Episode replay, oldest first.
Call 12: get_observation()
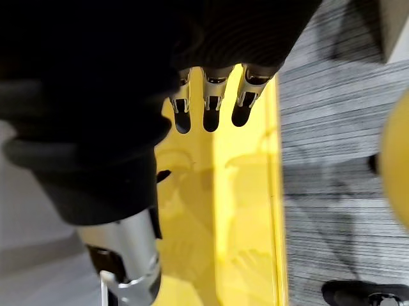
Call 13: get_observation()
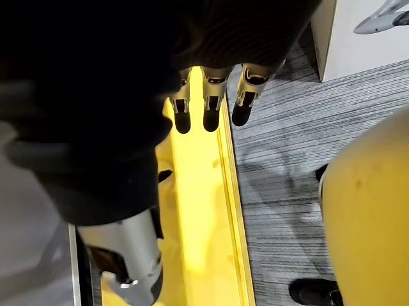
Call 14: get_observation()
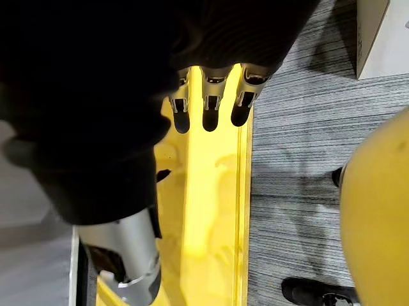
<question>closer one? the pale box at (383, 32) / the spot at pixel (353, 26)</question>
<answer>The pale box at (383, 32)</answer>
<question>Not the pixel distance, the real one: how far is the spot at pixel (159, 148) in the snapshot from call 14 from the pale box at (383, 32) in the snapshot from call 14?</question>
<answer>49.5 centimeters</answer>
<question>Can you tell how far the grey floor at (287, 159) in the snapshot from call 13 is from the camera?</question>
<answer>56.6 centimeters</answer>
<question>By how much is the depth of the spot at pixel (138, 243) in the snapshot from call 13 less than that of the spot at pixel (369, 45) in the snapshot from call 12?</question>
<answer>39.9 centimeters</answer>
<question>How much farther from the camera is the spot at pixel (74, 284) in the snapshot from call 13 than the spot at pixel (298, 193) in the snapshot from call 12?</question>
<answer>25.3 centimeters</answer>
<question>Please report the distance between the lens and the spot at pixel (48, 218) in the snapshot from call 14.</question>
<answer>76.5 centimeters</answer>
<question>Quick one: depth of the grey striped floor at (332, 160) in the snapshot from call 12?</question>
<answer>52.2 centimeters</answer>
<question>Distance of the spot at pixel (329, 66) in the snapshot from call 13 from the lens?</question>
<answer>44.6 centimeters</answer>
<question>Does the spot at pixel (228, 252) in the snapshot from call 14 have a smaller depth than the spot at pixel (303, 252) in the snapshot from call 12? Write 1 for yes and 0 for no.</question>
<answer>1</answer>
